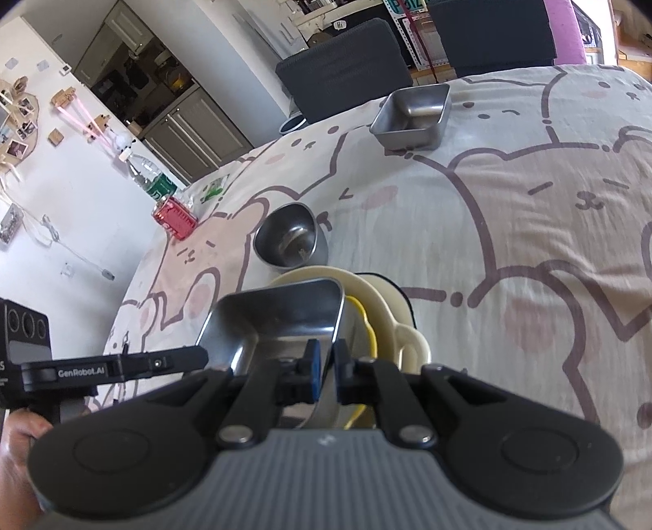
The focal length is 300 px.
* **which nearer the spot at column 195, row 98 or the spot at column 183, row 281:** The spot at column 183, row 281
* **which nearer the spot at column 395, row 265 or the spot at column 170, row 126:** The spot at column 395, row 265
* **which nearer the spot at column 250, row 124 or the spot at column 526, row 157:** The spot at column 526, row 157
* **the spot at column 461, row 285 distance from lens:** 25.8cm
